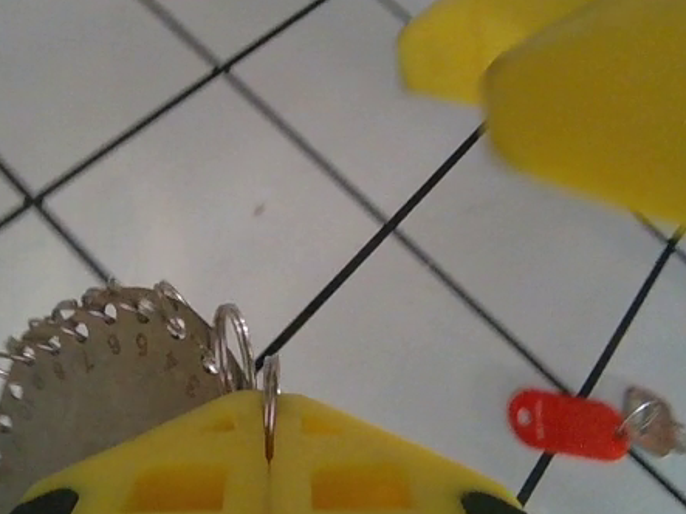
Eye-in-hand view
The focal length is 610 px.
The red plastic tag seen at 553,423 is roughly 0.022m across.
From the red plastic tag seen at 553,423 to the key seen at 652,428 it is 0.046m.
